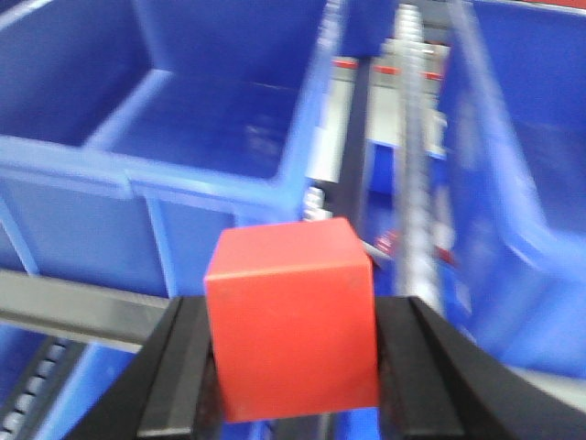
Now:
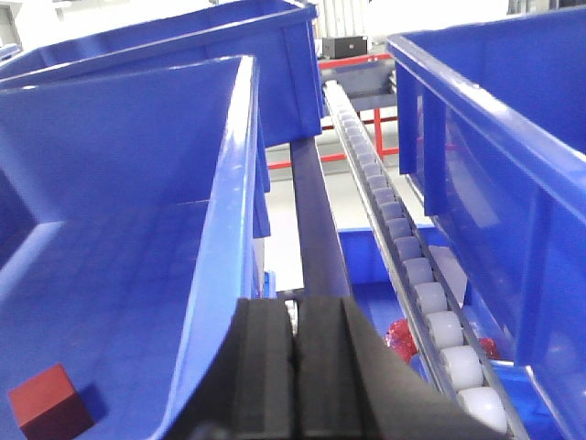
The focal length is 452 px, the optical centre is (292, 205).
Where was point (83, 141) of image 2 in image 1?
[202, 13]
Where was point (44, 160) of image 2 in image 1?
[170, 20]
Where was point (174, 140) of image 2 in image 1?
[268, 32]
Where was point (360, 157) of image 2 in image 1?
[407, 84]
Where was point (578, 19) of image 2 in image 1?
out of view
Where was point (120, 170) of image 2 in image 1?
[222, 43]
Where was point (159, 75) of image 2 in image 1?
out of view
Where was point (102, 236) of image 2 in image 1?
[199, 90]
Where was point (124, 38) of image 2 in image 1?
out of view
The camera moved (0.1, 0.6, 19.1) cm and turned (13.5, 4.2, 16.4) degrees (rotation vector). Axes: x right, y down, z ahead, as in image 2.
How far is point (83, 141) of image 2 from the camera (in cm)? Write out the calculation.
Match in image 1: (202, 13)
Lens distortion: small
With the camera's turn undone = (202, 13) rotated by (-13.5, -4.2, -16.4) degrees = (140, 161)
Parallax in x = 140 - 83 = 57 px
Pixels from centre = 140 - 292 = -152 px
Depth = (focal length × move right - pixels from centre × move ahead) / parallax = (452 × 0.1 - (-152) × 19.1) / 57 = (45.2 - (-2903.2)) / 57 = 2948.4 / 57 = 51.7 cm
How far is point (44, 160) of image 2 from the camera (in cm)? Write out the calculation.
Match in image 1: (170, 20)
Lens distortion: small
With the camera's turn undone = (170, 20) rotated by (-13.5, -4.2, -16.4) degrees = (110, 175)
Parallax in x = 110 - 44 = 66 px
Pixels from centre = 110 - 292 = -182 px
Depth = (focal length × move right - pixels from centre × move ahead) / parallax = (452 × 0.1 - (-182) × 19.1) / 66 = (45.2 - (-3476.2)) / 66 = 3521.4 / 66 = 53.4 cm
